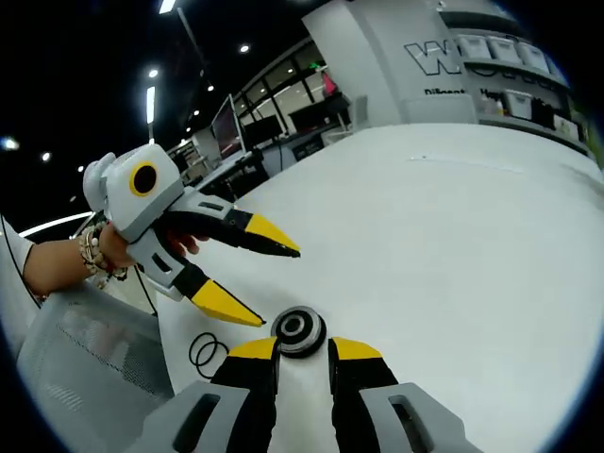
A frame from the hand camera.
the spot at pixel (163, 142) depth: 142 inches
distance between the spot at pixel (163, 142) and the spot at pixel (329, 218): 213 inches
distance the spot at pixel (427, 316) to the wheel at (297, 329): 4 inches
depth of the wheel at (297, 329): 5 inches
deeper of the spot at pixel (274, 84) and the spot at pixel (304, 397): The spot at pixel (274, 84)
foreground pick, the spot at pixel (427, 316) vs the spot at pixel (329, 218): The spot at pixel (427, 316)
distance camera to the spot at pixel (181, 305): 10 inches
depth reading for the spot at pixel (444, 363): 4 inches
